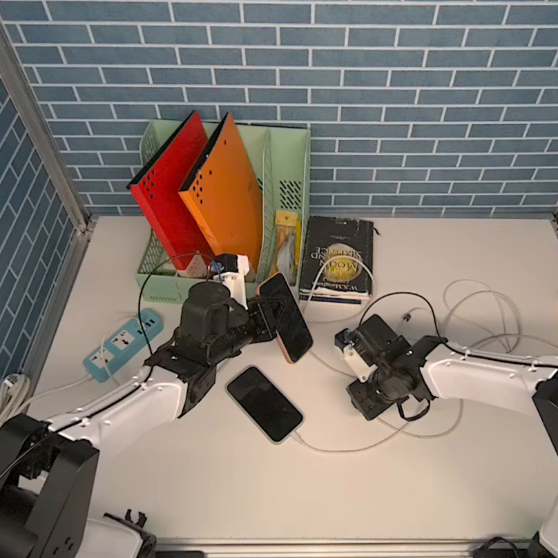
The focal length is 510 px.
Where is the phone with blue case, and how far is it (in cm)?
(275, 416), 91.3 cm
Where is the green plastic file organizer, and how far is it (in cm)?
(278, 159), 106.9 cm
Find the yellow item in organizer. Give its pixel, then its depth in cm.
(288, 259), 109.6 cm
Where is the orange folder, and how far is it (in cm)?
(217, 188), 88.6 cm
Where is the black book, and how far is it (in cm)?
(338, 268), 110.2 cm
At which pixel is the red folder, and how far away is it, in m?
(157, 186), 0.887 m
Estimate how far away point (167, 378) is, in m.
0.618
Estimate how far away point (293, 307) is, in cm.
87.9
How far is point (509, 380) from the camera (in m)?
0.548
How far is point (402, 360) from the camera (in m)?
0.692
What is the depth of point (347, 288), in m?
1.069
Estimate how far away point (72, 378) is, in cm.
94.9
